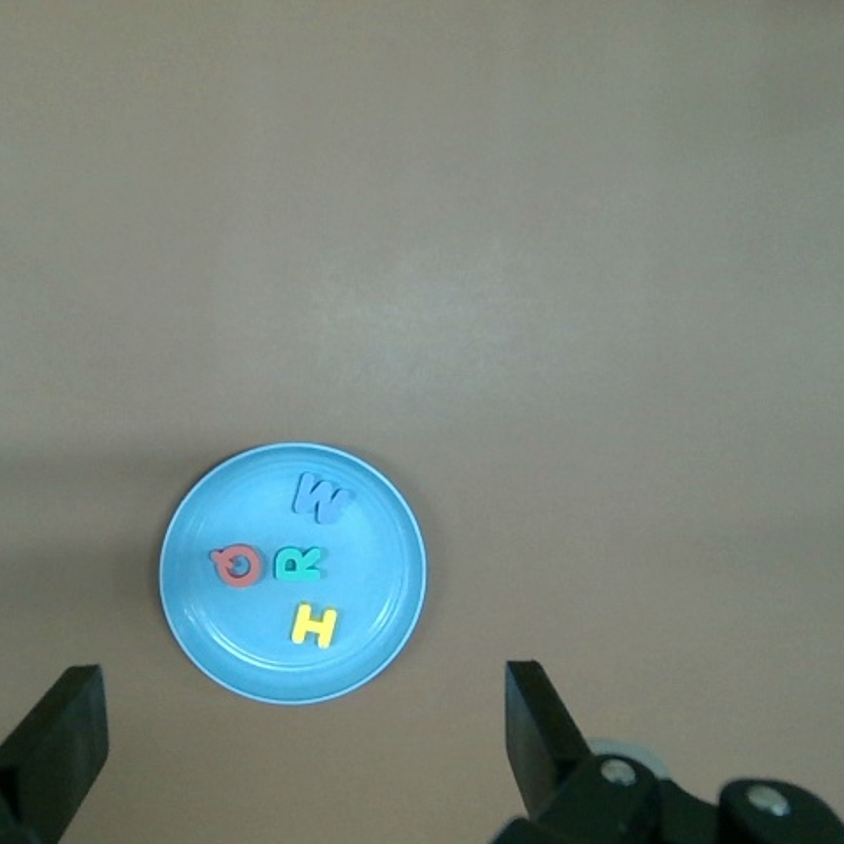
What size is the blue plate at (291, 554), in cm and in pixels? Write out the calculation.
True size ≈ 19.7 cm
Edge pixels: (160, 574), (426, 574)
Size in the image = 426 − 160 = 266 px
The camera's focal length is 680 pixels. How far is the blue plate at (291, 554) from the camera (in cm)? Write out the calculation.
Depth = focal length × true size ÷ size in the image = 680 × 19.7 ÷ 266 = 50.4 cm
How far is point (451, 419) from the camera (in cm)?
52.9
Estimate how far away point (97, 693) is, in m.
0.14
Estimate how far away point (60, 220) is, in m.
0.50
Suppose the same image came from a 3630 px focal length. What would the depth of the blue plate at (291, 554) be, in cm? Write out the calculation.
Depth = focal length × true size ÷ size in the image = 3630 × 19.7 ÷ 266 = 268.8 cm
